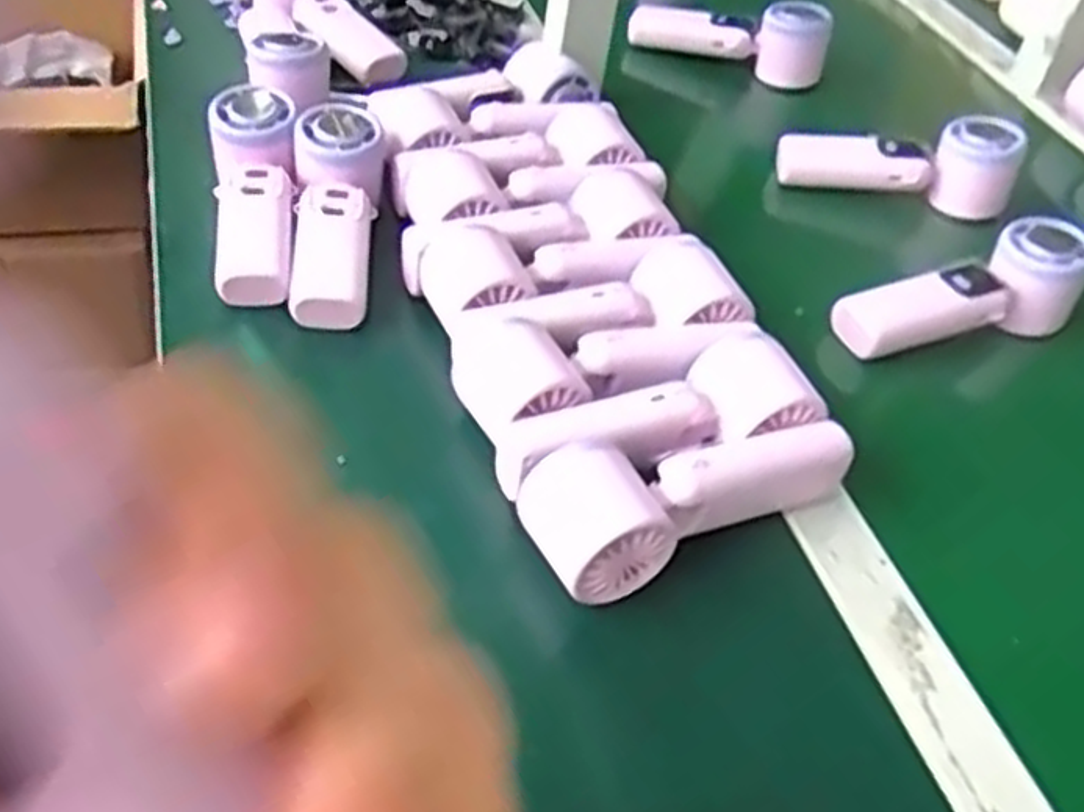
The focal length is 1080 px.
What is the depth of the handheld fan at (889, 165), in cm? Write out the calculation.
Edge pixels: (780, 136), (1015, 183)
Physical size ≈ 17.5 cm
Size in the image = sqrt((1015 - 780)^2 + (183 - 136)^2) = 240 px
Distance = focal length * physical size / size in the image = 1080 * 17.5 / 240 = 78.8 cm
